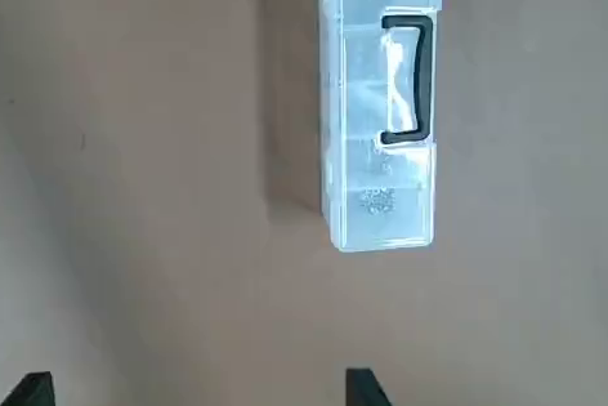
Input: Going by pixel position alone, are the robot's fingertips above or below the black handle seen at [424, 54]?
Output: Below.
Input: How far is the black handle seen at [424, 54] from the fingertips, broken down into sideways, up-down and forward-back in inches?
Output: Right: 7.8 inches; up: 6.2 inches; forward: 14.1 inches.
